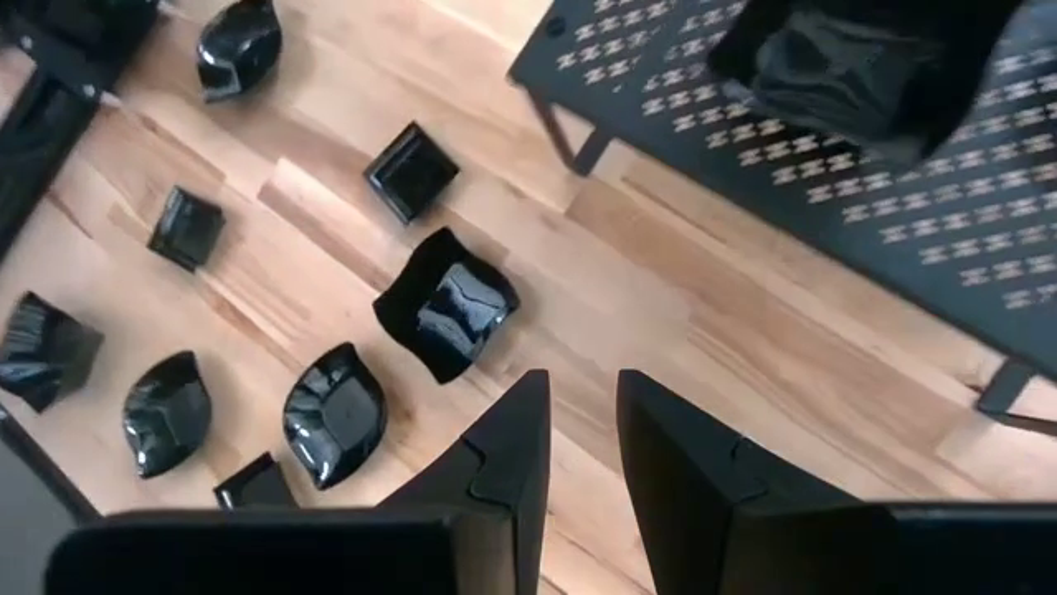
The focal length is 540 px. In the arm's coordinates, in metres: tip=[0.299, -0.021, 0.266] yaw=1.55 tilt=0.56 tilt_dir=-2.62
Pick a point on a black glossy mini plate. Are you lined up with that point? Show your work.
Black glossy mini plate: pixel (413, 171)
Spot straight below the gripper: (679, 367)
Error right in the image: about -0.200 m
Error up in the image: about 0.154 m
Image right, in the arm's axes = (cos(yaw), sin(yaw)) = (cos(1.55), sin(1.55)) = (0.021, 1.000)
Image up, in the arm's axes = (-sin(yaw), cos(yaw)) = (-1.000, 0.021)
Move = error right * image right + error up * image up = -0.200 * (0.021, 1.000) + 0.154 * (-1.000, 0.021) = (-0.158, -0.197) m
Target = tip + move = (0.299, -0.021) + (-0.158, -0.197) = (0.141, -0.218) m
Length of the move = sqrt((-0.158)^2 + (-0.197)^2) = 0.253 m
Lined up (within 0.02 m)? 0.253 >= 0.02, so no
